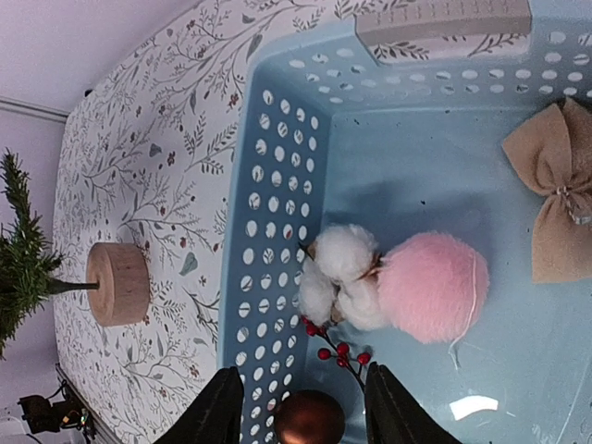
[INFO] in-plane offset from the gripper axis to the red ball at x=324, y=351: Right: 1.7 centimetres, down: 7.9 centimetres
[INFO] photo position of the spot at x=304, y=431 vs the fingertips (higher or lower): Lower
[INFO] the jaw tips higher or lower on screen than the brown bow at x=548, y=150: Lower
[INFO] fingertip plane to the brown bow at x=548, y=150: 7.2 centimetres
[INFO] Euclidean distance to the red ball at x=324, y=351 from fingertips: 11.5 centimetres
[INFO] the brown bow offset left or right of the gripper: Right: 13.6 centimetres
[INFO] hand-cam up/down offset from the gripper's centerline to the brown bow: Up: 6.6 centimetres
